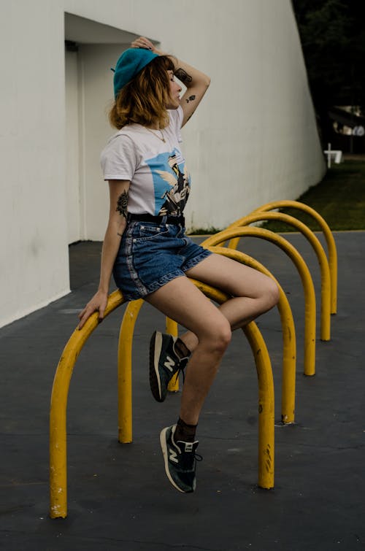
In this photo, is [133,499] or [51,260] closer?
[133,499]

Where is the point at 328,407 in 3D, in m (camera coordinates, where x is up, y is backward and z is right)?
(-0.68, -4.93, 0.75)

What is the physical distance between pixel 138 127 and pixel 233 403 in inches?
71.1

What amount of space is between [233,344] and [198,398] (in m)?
2.72

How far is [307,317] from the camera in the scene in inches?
222

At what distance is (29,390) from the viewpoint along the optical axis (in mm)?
5207

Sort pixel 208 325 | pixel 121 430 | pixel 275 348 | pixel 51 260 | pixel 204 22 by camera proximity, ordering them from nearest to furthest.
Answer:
pixel 208 325
pixel 121 430
pixel 275 348
pixel 51 260
pixel 204 22

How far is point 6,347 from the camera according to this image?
621 cm

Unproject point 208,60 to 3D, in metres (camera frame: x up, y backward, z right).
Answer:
(2.90, -12.92, 0.35)

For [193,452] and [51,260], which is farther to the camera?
[51,260]

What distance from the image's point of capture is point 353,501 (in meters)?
3.68

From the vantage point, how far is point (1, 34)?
6.80 m

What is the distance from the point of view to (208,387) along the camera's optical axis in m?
3.66

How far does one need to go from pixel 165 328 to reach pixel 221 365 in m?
1.08

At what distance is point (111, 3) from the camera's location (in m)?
9.17

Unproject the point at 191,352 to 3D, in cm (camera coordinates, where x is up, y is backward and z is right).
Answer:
(-31, -383, 4)

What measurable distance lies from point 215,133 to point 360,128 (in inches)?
2016

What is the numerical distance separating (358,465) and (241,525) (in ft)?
2.70

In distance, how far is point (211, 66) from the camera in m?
13.1

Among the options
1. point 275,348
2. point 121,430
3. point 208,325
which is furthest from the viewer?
point 275,348

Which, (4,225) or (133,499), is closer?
(133,499)

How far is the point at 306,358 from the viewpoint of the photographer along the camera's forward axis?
556 centimetres

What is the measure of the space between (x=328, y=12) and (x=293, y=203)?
36419 millimetres
